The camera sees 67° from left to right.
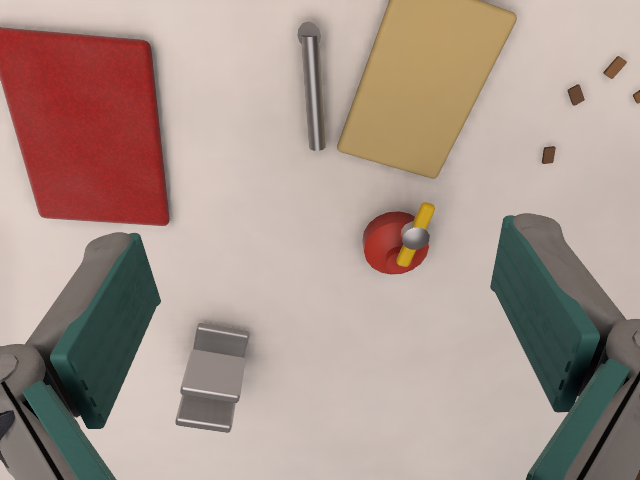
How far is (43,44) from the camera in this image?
30.2 cm

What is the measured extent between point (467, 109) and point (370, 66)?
0.242 feet

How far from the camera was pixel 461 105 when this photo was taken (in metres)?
0.33

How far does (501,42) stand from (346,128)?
0.367 ft

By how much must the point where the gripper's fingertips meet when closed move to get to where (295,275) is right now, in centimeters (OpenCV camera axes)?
(-2.2, 2.6, 28.6)

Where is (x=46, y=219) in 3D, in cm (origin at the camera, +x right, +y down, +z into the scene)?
(-21.9, -1.6, 38.7)

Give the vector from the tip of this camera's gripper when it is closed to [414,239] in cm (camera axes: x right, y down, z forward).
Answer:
(6.7, -0.5, 21.1)

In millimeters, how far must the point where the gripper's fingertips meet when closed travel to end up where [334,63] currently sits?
221

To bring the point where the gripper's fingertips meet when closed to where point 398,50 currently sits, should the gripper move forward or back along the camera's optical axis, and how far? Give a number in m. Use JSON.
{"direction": "forward", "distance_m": 0.172}

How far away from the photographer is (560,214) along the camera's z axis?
38.9cm

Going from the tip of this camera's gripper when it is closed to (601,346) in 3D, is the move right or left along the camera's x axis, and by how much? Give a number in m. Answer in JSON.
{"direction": "right", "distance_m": 0.057}

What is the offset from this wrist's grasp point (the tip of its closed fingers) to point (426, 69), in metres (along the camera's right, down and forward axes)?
(0.069, -0.116, 0.179)

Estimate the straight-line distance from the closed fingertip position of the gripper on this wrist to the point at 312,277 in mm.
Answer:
289

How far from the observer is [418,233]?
0.34 m

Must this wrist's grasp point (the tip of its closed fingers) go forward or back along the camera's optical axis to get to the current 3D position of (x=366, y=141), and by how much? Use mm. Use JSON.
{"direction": "forward", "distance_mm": 207}

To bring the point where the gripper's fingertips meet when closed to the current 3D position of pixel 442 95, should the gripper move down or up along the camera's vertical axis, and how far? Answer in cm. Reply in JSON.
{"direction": "up", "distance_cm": 10.2}

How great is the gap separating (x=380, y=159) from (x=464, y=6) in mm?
110

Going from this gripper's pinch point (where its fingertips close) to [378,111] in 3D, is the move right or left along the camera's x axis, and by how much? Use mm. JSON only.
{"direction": "right", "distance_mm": 39}

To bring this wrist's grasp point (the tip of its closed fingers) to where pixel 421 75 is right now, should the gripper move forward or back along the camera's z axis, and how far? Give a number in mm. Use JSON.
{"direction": "forward", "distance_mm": 181}

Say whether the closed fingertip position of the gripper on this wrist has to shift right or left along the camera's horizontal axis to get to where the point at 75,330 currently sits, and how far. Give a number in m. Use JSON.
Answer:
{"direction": "left", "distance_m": 0.051}
